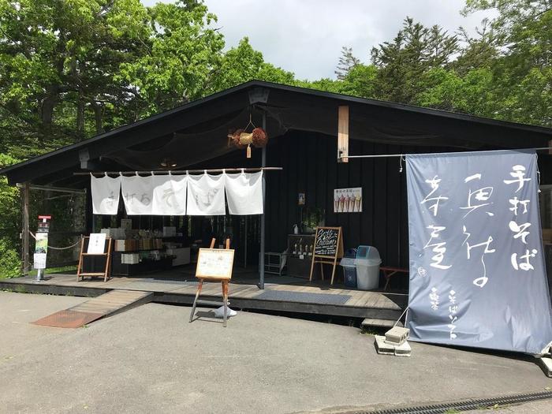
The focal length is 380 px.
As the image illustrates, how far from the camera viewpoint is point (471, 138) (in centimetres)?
585

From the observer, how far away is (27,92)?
14.6 m

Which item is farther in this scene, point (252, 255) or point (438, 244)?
point (252, 255)

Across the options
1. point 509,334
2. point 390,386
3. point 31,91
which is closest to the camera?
point 390,386

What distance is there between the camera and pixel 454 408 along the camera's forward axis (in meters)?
3.39

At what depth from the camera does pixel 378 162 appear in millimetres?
7840

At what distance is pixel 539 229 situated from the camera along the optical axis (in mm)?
4625

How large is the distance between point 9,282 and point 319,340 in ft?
23.8

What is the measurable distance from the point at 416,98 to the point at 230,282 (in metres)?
21.6

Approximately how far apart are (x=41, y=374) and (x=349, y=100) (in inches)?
220

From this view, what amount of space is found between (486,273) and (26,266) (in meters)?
10.1

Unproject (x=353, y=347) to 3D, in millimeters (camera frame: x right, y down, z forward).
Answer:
(1029, 1860, 4973)

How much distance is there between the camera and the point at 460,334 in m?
4.78

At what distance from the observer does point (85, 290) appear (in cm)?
767

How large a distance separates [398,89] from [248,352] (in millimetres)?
23483

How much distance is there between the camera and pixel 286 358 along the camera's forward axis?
14.8 feet

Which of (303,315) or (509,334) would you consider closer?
(509,334)

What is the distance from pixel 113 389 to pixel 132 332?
178cm

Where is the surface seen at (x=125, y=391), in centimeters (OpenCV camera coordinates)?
(-145, 178, 362)

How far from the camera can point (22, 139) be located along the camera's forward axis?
15.6 meters

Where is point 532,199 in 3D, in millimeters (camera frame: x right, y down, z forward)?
(3230, -99, 4723)

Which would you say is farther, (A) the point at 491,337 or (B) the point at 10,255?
(B) the point at 10,255

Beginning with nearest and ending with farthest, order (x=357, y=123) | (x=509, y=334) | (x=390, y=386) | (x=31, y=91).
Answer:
(x=390, y=386) → (x=509, y=334) → (x=357, y=123) → (x=31, y=91)
